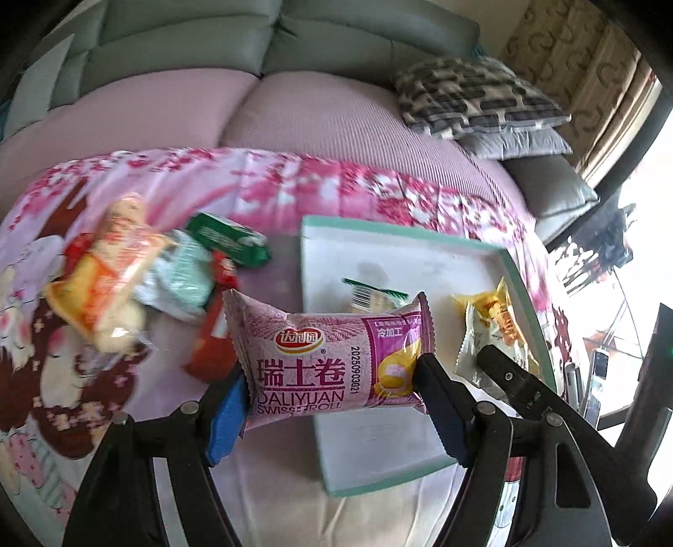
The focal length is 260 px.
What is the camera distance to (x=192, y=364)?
0.506ft

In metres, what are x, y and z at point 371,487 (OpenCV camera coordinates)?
(0.025, 0.138, 0.140)

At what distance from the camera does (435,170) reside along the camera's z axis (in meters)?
0.421

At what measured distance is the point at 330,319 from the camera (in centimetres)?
10.5

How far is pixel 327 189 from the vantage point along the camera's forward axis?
29.8 centimetres

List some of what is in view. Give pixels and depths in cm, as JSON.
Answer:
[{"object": "purple Swiss-roll wrapper", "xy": [332, 357], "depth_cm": 9.6}, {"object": "pink cartoon blanket", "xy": [294, 180], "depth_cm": 29.7}]

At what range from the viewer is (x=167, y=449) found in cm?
5.1

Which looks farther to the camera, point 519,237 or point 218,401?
point 519,237

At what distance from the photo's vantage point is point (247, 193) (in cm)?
26.7

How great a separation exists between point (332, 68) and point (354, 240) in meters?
0.755

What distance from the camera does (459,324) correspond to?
255mm

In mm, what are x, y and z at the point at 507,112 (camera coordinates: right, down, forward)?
(377, -387, 371)

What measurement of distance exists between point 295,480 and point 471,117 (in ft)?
2.210

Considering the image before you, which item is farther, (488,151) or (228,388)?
(488,151)

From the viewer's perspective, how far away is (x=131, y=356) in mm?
157

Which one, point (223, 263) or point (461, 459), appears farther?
point (223, 263)

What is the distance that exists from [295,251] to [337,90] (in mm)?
542

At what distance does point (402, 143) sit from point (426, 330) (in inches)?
17.31
